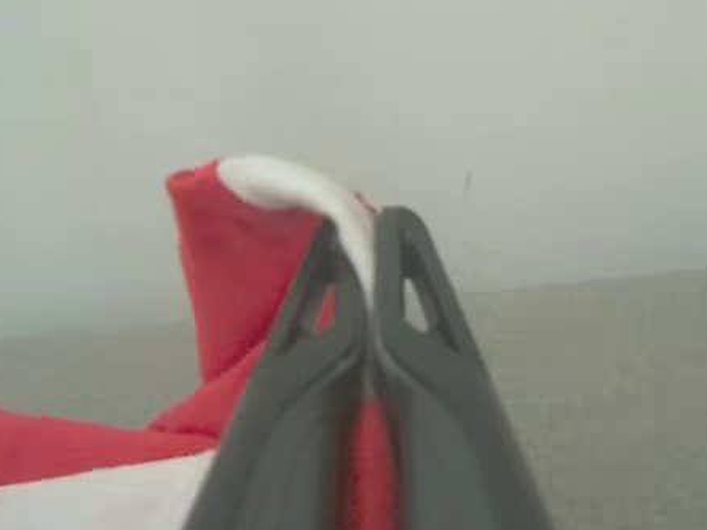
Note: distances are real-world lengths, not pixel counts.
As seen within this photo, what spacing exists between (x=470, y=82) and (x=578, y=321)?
0.190 m

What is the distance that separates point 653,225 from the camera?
508mm

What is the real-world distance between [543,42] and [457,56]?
2.18 inches

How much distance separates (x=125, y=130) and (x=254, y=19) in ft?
0.473

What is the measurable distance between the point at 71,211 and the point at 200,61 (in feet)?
0.618

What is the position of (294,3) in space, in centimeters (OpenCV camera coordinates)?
(-3.9, -17.3, 51.0)

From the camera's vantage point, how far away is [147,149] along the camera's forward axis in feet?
1.973

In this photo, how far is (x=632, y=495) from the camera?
27.5 centimetres

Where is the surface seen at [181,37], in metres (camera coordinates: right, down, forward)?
(-0.120, -0.160, 0.547)

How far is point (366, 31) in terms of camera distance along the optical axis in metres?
0.504

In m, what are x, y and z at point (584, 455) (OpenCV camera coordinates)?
(0.089, 0.073, 0.301)

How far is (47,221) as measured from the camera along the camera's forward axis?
66.7 cm

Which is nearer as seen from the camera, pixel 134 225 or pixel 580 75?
pixel 580 75

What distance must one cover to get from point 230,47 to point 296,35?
1.97 inches

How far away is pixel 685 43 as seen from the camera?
1.466ft

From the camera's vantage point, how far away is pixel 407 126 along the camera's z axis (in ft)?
1.731

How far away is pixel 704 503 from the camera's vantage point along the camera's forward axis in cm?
26.3

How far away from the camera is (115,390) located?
1.542 feet

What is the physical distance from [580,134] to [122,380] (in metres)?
0.322
